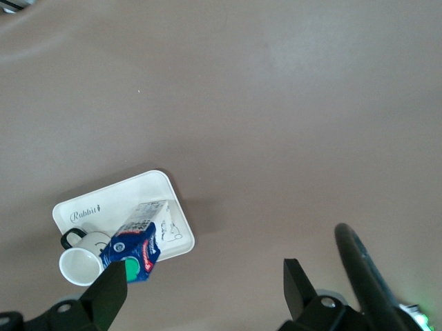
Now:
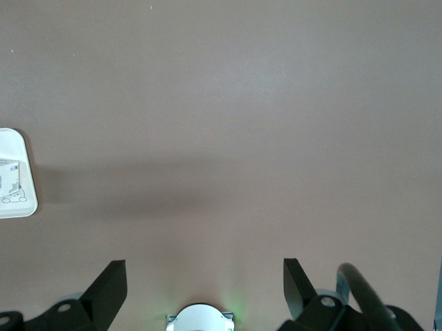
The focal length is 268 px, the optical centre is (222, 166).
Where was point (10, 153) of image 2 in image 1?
[157, 194]
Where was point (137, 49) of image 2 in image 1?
[265, 48]
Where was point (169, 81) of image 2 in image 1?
[307, 73]
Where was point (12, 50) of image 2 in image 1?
[139, 90]
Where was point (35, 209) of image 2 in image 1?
[194, 243]
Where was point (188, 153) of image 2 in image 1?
[342, 146]
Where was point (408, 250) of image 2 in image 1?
out of view
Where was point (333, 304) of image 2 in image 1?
on the gripper
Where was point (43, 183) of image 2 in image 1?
[194, 216]
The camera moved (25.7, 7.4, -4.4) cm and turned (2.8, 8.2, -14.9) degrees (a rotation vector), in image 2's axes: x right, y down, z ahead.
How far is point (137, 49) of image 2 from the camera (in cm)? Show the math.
Match in image 1: (265, 48)
Lens distortion: small
Without the rotation = (265, 48) rotated by (-2.8, -8.2, 14.9) degrees = (252, 75)
Disparity in x = 252 - 137 = 115 px
Pixels from centre = 252 - 222 = 30 px
Depth = (focal length * move right - pixels from centre * move ahead) / disparity = (268 * 25.7 - 30 * (-4.4)) / 115 = (6887.6 - (-132)) / 115 = 7019.6 / 115 = 61.0 cm
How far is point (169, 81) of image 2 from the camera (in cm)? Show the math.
Match in image 1: (307, 73)
Lens distortion: small
Without the rotation = (307, 73) rotated by (-2.8, -8.2, 14.9) degrees = (284, 109)
Disparity in x = 284 - 169 = 115 px
Pixels from centre = 284 - 222 = 62 px
Depth = (focal length * move right - pixels from centre * move ahead) / disparity = (268 * 25.7 - 62 * (-4.4)) / 115 = (6887.6 - (-272.8)) / 115 = 7160.4 / 115 = 62.3 cm
